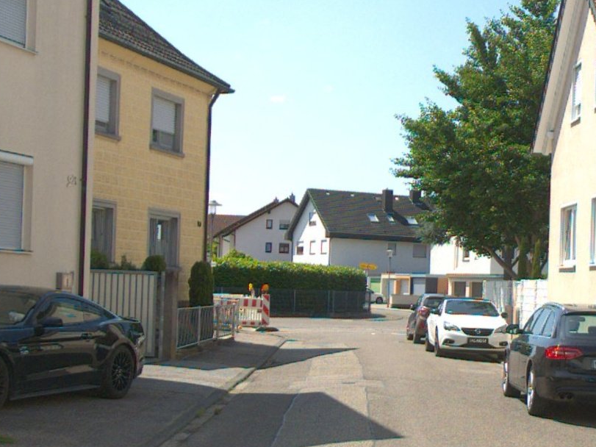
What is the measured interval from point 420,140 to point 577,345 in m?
27.3

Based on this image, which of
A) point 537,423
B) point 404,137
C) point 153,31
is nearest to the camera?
point 537,423

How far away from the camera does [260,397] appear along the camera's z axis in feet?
57.8

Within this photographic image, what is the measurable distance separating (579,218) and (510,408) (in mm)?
10885

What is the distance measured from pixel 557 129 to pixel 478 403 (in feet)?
45.9

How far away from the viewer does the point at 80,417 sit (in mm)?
13666

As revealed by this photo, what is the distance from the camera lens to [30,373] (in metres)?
14.0

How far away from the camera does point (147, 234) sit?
3003cm

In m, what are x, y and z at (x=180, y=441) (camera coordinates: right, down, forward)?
(-1.25, 2.22, 12.79)

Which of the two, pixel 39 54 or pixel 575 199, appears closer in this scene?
pixel 39 54

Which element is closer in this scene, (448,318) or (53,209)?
(53,209)

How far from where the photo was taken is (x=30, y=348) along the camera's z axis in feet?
46.4

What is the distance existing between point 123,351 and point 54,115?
15.8 feet

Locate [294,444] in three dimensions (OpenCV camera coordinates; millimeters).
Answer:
(-40, 2105, 11839)

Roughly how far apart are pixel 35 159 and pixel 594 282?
463 inches

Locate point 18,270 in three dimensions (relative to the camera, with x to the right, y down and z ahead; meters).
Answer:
(-4.14, 0.67, 18.18)

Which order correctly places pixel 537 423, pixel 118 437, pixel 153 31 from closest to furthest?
pixel 118 437, pixel 537 423, pixel 153 31

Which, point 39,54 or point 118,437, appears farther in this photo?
point 39,54

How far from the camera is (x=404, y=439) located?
12.1m

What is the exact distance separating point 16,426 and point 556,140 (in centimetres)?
1894

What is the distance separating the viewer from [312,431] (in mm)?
12758

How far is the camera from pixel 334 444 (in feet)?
37.8

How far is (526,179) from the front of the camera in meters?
36.7
